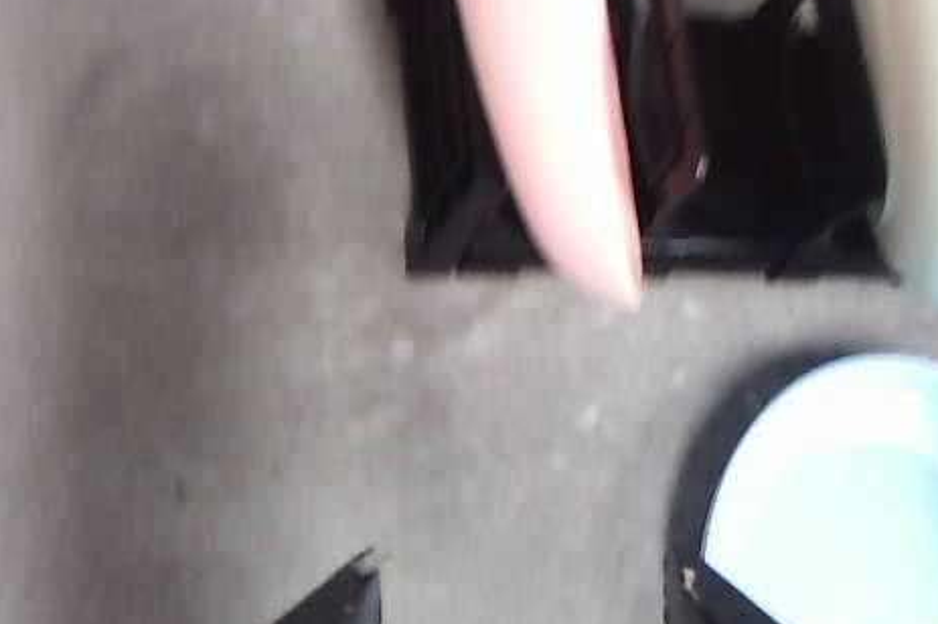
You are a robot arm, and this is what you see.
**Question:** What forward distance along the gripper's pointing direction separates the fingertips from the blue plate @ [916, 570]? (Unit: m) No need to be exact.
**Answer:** ~0.22 m

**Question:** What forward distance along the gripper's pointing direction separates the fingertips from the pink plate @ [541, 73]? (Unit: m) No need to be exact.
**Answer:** ~0.13 m

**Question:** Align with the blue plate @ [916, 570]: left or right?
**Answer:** Right

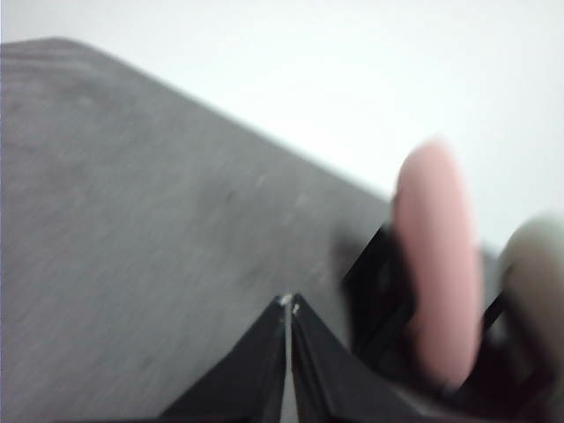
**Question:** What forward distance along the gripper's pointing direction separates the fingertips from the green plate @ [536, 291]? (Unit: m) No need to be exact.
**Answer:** ~0.20 m

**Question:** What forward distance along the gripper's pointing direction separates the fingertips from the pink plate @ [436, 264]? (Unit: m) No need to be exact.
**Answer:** ~0.15 m

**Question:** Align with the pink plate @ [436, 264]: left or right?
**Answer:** Right

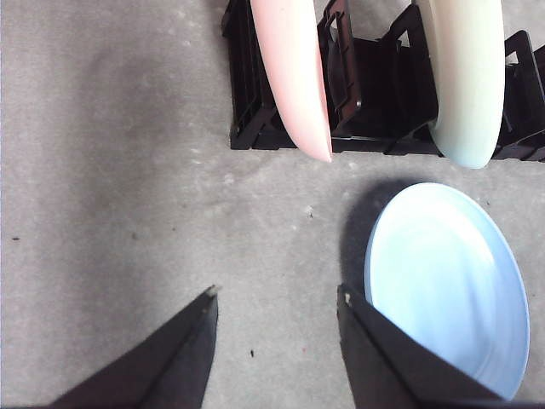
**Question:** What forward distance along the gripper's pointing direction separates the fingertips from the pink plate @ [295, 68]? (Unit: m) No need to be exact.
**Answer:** ~0.12 m

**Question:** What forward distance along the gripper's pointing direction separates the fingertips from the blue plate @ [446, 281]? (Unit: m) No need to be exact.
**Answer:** ~0.22 m

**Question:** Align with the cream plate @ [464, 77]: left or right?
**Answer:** Right

